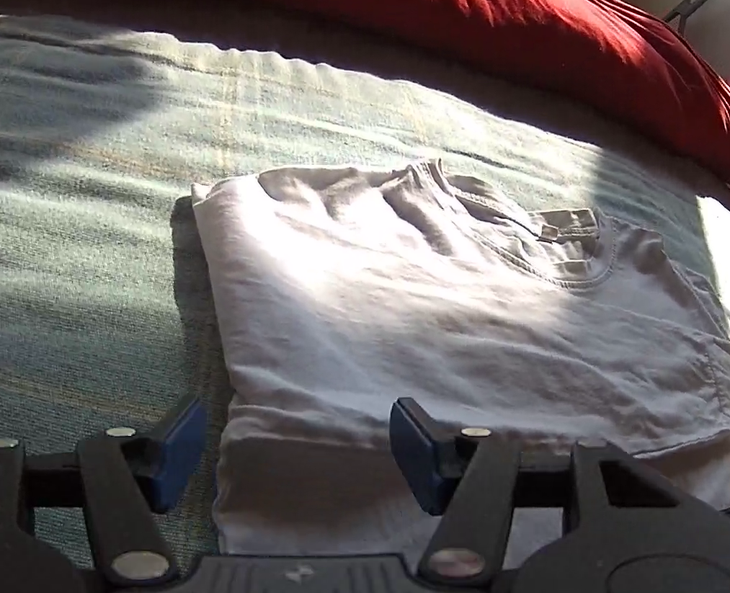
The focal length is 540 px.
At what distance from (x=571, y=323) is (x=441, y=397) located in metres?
0.130

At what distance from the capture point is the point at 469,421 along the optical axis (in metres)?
0.249

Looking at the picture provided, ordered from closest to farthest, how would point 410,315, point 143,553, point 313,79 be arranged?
1. point 143,553
2. point 410,315
3. point 313,79

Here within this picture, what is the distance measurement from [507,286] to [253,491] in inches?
8.12

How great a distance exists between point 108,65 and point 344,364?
0.931 feet

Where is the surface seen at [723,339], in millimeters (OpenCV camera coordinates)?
(322, 40, 401)

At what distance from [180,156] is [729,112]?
0.918 m

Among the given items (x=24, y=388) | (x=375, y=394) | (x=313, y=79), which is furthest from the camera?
(x=313, y=79)

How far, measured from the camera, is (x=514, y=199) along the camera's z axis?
1.360 ft

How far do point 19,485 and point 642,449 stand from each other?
311mm

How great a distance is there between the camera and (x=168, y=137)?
0.307 m

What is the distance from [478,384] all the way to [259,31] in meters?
0.379

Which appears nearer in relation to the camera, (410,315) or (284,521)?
(284,521)

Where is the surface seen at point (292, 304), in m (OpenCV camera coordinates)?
(-0.034, 0.004, 0.252)

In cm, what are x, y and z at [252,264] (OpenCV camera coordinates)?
(-5.5, -1.6, 25.9)

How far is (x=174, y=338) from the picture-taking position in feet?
0.716

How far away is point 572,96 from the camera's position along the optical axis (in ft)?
2.081

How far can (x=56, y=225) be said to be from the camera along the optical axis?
0.230 m

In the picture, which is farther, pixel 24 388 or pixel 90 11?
pixel 90 11

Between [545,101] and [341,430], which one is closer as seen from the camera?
[341,430]

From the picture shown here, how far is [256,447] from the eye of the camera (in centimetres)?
19.3

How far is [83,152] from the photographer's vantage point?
268mm

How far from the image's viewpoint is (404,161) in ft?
1.274
